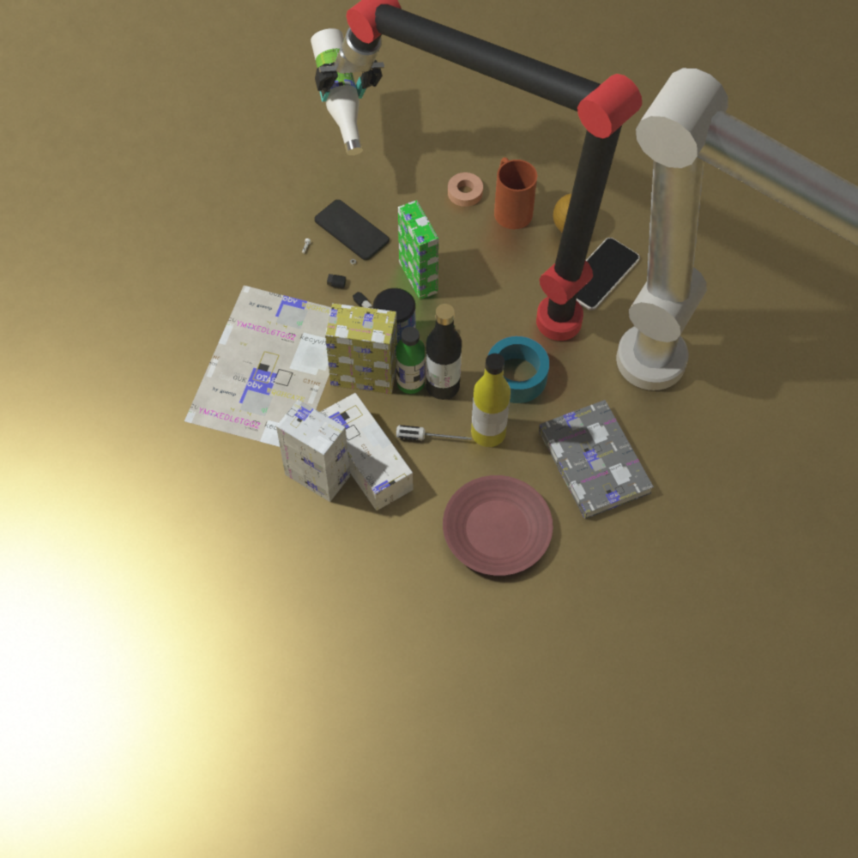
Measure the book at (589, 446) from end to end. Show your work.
Physical size ≈ 18.7 cm
Edge pixels: (571, 412), (620, 505)
Size in the image = √((620 - 571)² + (505 - 412)²) = 105 px
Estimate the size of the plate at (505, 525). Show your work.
Physical size ≈ 17.9 cm
Edge pixels: (443, 525), (552, 525)
Size in the image = 552 - 443 = 109 px
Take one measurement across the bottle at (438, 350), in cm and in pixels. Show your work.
Physical size ≈ 5.7 cm
Edge pixels: (426, 350), (461, 352)
Size in the image = √((461 - 426)² + (352 - 350)²) = 35 px
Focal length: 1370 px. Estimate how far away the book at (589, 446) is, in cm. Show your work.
Distance = focal length × physical size / size in the image = 1370 × 18.7 / 105 = 244.0 cm
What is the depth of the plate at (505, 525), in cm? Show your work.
Distance = focal length × physical size / size in the image = 1370 × 17.9 / 109 = 225.0 cm
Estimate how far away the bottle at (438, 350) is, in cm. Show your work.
Distance = focal length × physical size / size in the image = 1370 × 5.7 / 35 = 223.1 cm
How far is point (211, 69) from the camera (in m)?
2.764
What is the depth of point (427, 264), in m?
2.413
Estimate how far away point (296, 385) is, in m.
2.407
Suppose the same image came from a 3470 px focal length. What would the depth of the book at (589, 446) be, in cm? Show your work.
Distance = focal length × physical size / size in the image = 3470 × 18.7 / 105 = 618.0 cm
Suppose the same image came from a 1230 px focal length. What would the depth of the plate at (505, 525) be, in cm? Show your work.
Distance = focal length × physical size / size in the image = 1230 × 17.9 / 109 = 202.0 cm
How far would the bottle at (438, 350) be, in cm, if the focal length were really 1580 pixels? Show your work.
Distance = focal length × physical size / size in the image = 1580 × 5.7 / 35 = 257.3 cm
